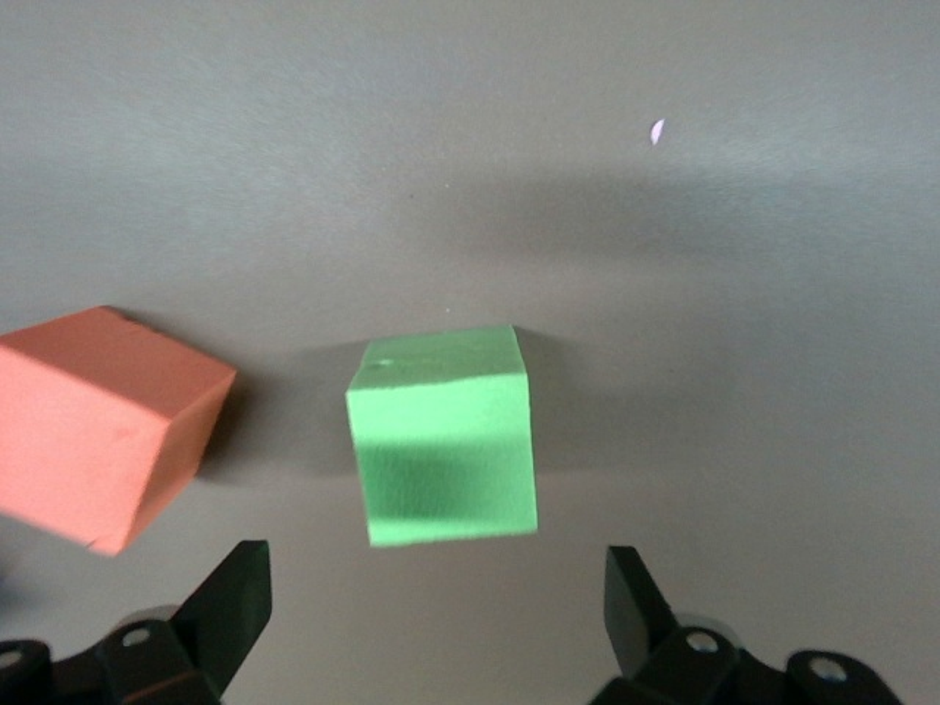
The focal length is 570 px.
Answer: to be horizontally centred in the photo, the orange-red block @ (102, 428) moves right.
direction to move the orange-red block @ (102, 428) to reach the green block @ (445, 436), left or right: right
